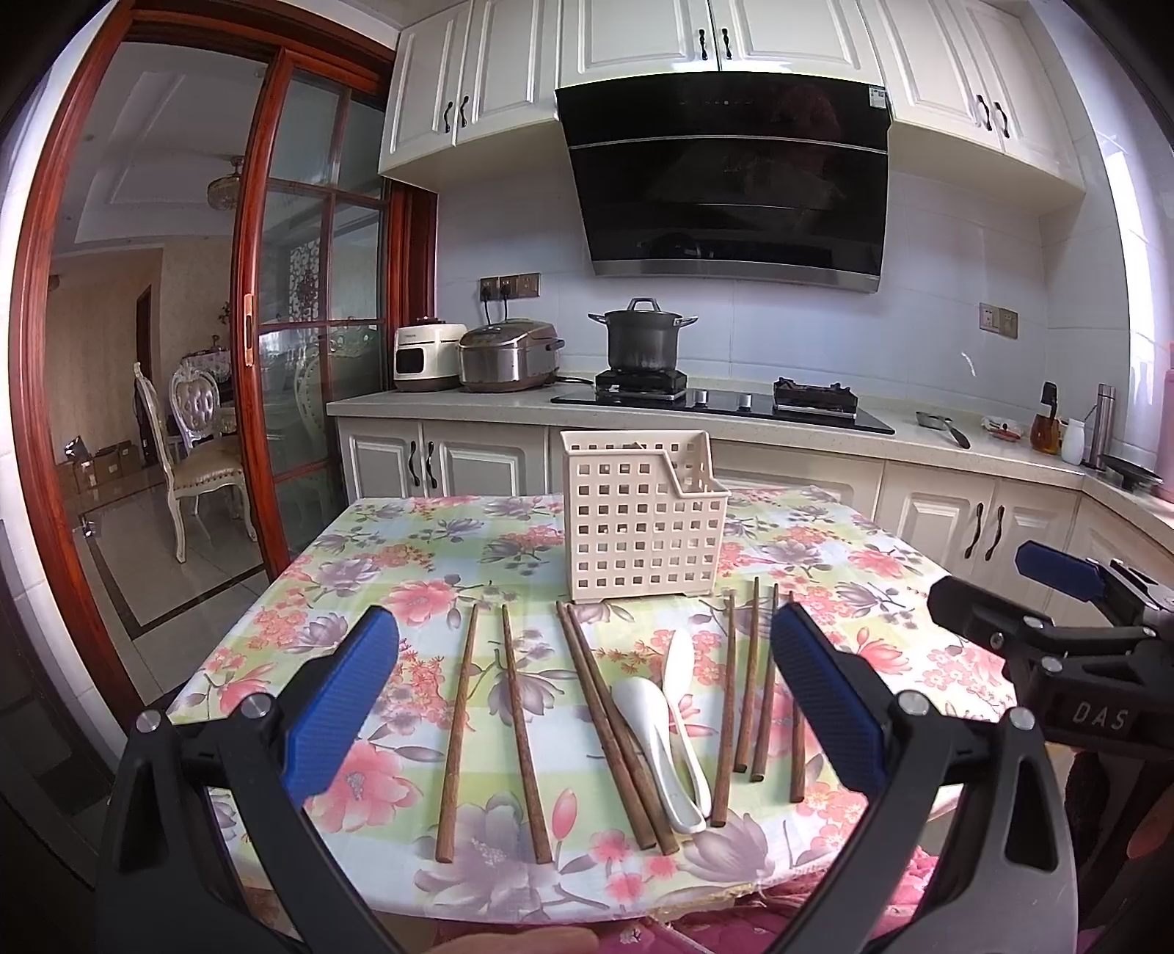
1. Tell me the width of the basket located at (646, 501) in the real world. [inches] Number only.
5.8
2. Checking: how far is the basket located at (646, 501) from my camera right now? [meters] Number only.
0.390
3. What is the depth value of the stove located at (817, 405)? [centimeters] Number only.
100.9
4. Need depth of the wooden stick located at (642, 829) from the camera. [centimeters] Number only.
18.9
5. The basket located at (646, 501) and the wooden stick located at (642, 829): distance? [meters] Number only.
0.264
